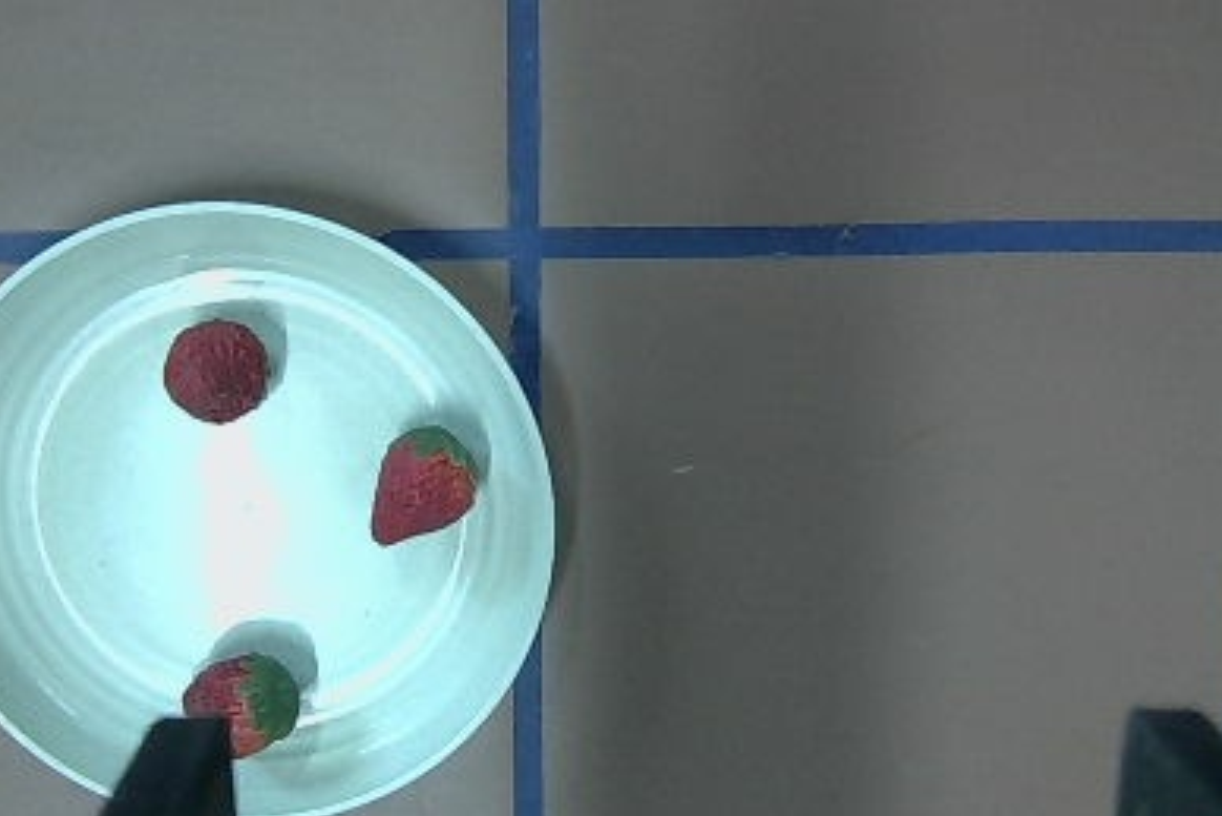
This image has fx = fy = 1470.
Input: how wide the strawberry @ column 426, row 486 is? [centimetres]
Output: 3.0
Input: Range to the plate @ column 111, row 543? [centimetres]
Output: 48.7
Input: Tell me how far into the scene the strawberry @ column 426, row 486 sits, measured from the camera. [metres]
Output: 0.457
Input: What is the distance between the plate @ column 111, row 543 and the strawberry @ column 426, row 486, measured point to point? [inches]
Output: 4.4
